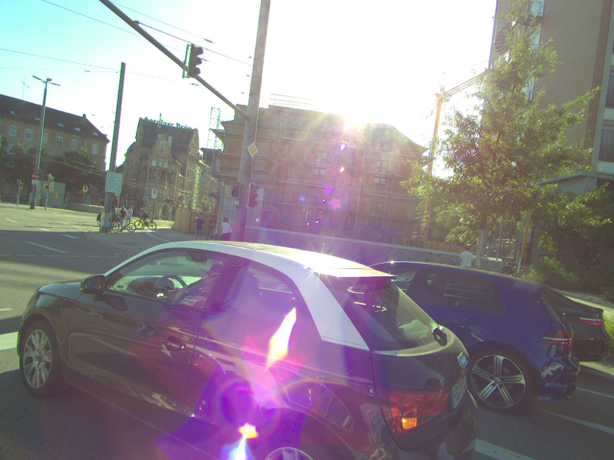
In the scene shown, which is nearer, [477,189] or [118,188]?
[477,189]

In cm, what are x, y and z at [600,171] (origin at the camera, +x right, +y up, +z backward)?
(601, 114, -770)

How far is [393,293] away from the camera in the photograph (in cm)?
254

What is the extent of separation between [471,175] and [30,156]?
83853 millimetres

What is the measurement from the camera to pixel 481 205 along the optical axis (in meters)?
8.99

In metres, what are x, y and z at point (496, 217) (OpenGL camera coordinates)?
(5.17, 0.32, -10.26)

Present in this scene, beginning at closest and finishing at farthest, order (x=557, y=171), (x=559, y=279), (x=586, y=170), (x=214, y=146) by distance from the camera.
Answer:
(x=586, y=170) < (x=557, y=171) < (x=559, y=279) < (x=214, y=146)

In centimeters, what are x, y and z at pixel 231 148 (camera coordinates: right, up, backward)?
(-757, 788, -3847)

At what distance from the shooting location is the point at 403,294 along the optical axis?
2703 millimetres

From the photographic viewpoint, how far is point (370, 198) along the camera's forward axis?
125ft

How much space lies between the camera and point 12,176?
71188 millimetres

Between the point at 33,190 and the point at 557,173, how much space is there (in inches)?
3630

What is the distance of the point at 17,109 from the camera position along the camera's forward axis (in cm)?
7687

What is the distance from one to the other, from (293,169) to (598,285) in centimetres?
2574

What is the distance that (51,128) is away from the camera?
259 ft

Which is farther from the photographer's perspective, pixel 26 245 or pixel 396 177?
pixel 396 177

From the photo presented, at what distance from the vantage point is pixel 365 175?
38204mm

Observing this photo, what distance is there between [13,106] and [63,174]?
18.2 metres

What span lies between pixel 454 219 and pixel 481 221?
66452 millimetres

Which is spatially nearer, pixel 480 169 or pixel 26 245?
pixel 480 169

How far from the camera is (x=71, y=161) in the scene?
73.1m

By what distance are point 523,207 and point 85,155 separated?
278ft

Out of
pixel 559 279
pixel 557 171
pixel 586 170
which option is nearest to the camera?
pixel 586 170
